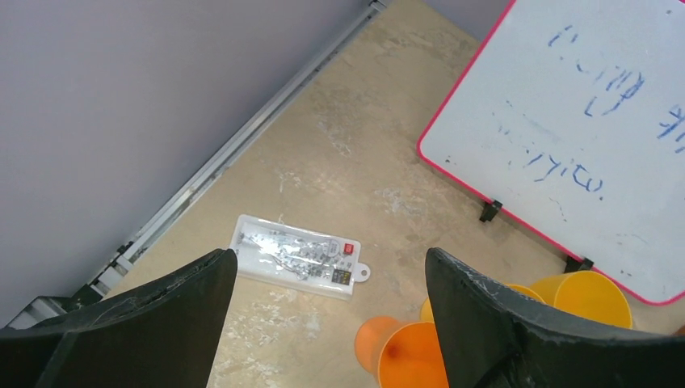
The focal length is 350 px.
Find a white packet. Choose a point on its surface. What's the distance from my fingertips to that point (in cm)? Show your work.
Where the fingertips would meet: pixel (329, 256), depth ≈ 14.8 cm
White packet: pixel (305, 260), depth ≈ 47.3 cm
Forward = object depth - fingertip depth = 47.3 - 14.8 = 32.5 cm
Right of the fingertips ≈ -4.9 cm
Down from the fingertips ≈ 6.1 cm
Total distance = sqrt(forward^2 + right^2 + down^2) = sqrt(32.5^2 + (-4.9)^2 + 6.1^2) = 33.4 cm
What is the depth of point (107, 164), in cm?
35.5
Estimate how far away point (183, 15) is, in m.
0.314
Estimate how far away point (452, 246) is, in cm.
51.1
